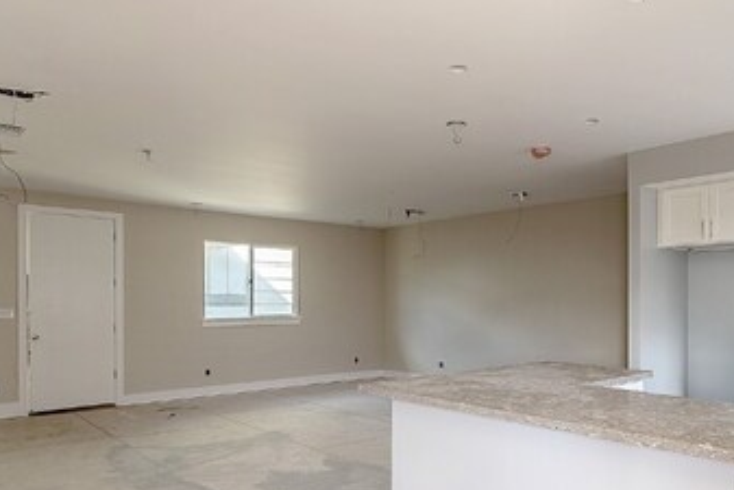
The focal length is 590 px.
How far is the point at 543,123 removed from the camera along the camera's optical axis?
13.5 feet

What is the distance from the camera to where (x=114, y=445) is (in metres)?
5.83

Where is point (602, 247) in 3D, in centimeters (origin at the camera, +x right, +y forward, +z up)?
(291, 682, -2)

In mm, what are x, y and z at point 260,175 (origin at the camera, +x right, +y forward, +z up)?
(-982, 6303, 662)

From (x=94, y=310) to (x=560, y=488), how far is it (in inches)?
273

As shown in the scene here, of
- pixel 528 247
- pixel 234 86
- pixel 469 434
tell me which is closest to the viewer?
pixel 469 434

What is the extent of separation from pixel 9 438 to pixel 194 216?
11.6 feet

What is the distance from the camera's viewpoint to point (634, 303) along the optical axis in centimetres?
442

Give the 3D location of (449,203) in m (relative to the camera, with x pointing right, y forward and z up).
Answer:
(1.15, 7.72, 0.52)

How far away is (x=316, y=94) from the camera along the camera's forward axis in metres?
3.83

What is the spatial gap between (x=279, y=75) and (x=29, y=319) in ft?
18.0

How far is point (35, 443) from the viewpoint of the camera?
19.8ft

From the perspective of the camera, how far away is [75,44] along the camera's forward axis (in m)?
3.34

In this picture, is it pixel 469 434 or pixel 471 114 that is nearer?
pixel 469 434

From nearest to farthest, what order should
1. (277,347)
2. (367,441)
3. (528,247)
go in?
(367,441), (528,247), (277,347)

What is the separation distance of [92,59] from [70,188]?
4.24 meters

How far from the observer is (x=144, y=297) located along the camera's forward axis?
8.32 metres

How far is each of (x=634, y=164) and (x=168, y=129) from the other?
3636mm

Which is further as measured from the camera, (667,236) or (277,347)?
(277,347)

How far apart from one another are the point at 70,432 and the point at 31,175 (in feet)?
8.54

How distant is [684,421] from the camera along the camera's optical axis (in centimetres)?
195

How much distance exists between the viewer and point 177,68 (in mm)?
3555
